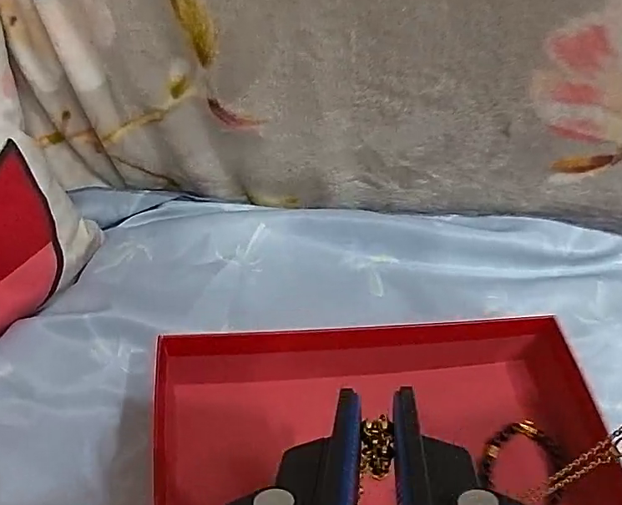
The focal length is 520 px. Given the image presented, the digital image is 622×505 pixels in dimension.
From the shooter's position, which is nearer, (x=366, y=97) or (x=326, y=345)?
(x=326, y=345)

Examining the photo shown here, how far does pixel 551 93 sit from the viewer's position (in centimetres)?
29.7

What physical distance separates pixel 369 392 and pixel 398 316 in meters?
0.059

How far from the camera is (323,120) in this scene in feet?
1.124

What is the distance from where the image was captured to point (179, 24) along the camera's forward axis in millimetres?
296

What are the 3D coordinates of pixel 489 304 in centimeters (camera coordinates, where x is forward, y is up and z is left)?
(34.0, -3.6, -12.3)

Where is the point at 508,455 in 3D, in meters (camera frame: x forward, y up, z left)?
(0.278, -0.124, -0.118)

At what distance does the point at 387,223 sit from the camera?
376mm

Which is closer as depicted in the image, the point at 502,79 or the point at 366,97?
the point at 502,79

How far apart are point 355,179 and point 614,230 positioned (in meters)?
0.232

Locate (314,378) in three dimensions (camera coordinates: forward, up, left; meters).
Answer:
(0.307, -0.076, -0.001)

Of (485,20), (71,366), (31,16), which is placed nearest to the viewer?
(485,20)

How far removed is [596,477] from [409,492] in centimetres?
23.8

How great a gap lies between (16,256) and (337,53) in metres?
0.239

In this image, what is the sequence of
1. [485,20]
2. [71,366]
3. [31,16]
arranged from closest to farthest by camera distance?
[485,20], [71,366], [31,16]

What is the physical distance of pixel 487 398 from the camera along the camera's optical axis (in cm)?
30.7

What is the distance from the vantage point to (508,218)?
0.389 meters

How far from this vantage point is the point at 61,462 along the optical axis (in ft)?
0.825

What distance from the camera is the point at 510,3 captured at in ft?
0.831

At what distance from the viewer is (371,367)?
30.8 centimetres

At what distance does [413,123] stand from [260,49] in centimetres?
11.4

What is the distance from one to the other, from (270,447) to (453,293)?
0.548 feet

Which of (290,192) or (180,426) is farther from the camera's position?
(290,192)
